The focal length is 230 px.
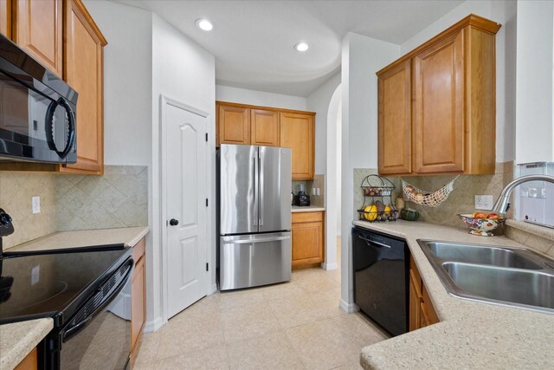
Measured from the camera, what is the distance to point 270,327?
204cm

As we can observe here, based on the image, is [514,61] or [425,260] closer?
[425,260]

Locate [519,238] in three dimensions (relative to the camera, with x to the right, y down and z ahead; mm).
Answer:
(1522, 336, 1442)

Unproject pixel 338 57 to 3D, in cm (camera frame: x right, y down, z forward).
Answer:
(75, -154, 279)

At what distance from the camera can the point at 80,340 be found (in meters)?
0.85

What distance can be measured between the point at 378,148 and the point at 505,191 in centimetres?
141

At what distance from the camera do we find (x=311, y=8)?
198 centimetres

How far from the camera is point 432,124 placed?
1.86m

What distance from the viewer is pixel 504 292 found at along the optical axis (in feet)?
3.49

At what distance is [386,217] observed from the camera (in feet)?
7.32

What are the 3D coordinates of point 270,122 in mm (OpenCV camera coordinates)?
(-101, -974, 3598)

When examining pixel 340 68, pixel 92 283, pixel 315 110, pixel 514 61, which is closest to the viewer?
pixel 92 283

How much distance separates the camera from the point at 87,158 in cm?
161

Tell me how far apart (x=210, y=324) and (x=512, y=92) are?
2981 mm

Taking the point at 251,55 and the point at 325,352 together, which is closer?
the point at 325,352

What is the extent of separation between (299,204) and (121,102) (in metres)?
2.71

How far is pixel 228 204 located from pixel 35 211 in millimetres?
1571

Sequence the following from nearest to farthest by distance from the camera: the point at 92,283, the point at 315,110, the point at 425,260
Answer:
1. the point at 92,283
2. the point at 425,260
3. the point at 315,110

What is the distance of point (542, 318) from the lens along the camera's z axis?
638 mm

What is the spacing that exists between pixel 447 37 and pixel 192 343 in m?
3.09

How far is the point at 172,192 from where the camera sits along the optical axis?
7.09 feet

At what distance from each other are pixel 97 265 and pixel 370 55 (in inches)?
111

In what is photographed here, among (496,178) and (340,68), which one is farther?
(340,68)
